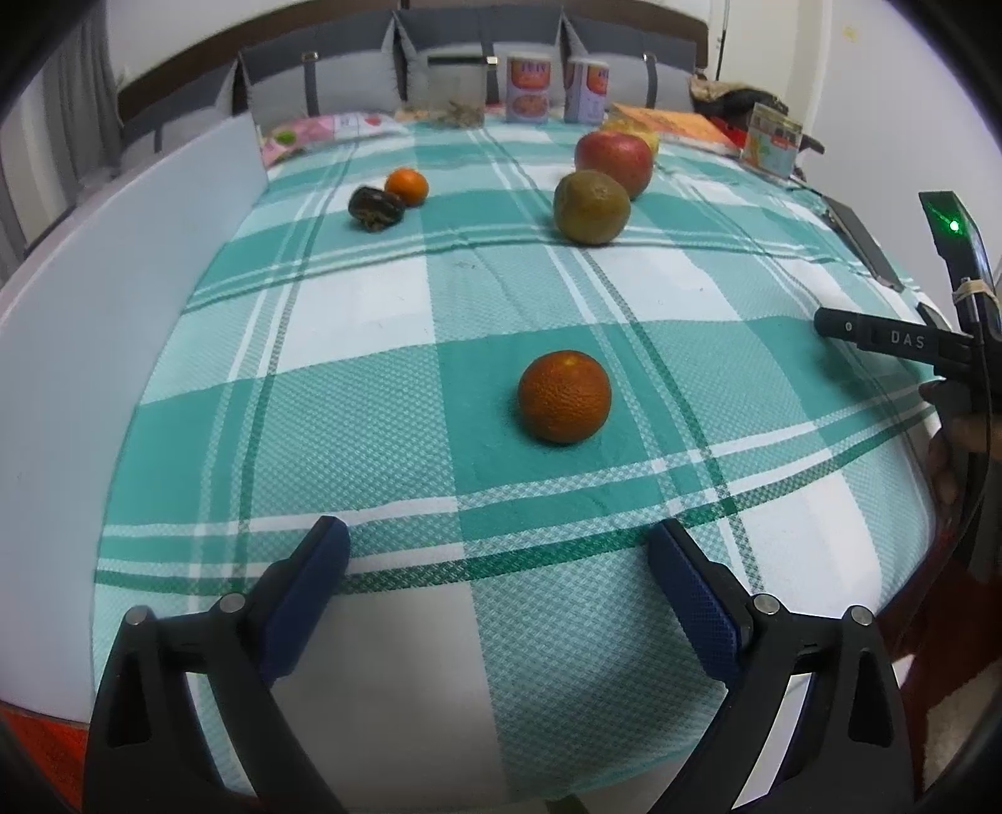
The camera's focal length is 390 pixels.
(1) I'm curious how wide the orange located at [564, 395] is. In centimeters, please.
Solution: Just about 3.1 cm.
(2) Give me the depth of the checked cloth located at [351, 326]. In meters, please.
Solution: 0.174 m.
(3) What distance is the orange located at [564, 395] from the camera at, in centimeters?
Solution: Its depth is about 12.0 cm.
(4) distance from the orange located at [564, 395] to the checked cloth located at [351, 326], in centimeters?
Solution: Close to 11.2 cm.
